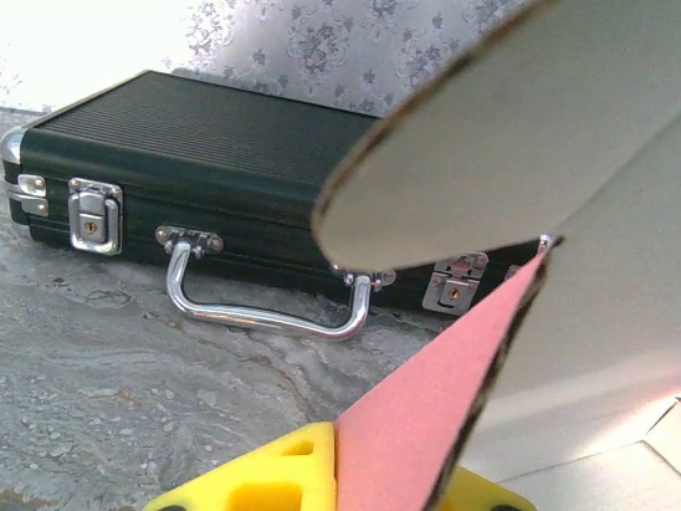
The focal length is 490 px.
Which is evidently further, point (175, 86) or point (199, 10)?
point (199, 10)

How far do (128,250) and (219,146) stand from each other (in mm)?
79

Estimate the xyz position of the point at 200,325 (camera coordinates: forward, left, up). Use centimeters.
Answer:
(24.4, 7.1, -3.5)

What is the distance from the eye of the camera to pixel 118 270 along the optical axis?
26.8 centimetres

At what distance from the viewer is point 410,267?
266 millimetres

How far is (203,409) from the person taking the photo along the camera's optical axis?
19.9 cm

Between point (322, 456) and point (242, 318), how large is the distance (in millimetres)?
174

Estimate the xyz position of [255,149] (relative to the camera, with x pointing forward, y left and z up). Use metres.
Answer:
(0.292, 0.051, 0.063)

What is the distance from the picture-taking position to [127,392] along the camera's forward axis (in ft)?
0.65

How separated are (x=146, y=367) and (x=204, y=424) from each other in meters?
0.04

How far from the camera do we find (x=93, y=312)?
0.23 meters

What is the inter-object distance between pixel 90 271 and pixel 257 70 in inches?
12.31

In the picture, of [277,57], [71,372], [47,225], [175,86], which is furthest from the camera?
[277,57]

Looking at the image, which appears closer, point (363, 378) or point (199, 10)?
point (363, 378)

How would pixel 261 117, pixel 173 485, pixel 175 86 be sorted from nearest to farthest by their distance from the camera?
pixel 173 485
pixel 261 117
pixel 175 86

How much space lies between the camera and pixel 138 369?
0.688 ft

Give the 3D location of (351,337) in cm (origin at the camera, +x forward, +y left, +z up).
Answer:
(26.0, -0.5, -4.4)

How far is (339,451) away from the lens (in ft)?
0.25

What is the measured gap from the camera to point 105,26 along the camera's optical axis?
45.5 cm

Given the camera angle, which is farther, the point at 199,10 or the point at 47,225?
the point at 199,10

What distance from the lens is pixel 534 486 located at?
197 millimetres

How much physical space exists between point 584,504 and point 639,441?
0.06 metres

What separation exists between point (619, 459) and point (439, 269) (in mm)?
122
